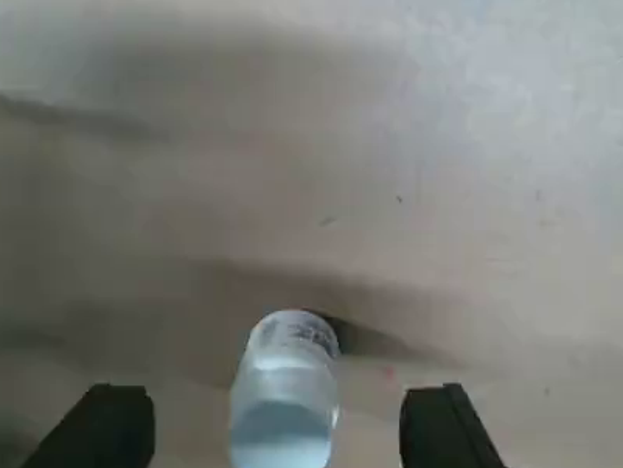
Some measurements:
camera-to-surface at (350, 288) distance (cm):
21.3
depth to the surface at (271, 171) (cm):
20.3
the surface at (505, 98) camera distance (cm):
19.3
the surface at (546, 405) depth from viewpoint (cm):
22.1
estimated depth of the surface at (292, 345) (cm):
18.8
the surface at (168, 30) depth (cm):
19.2
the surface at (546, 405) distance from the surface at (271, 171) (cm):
13.2
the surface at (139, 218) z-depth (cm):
21.0
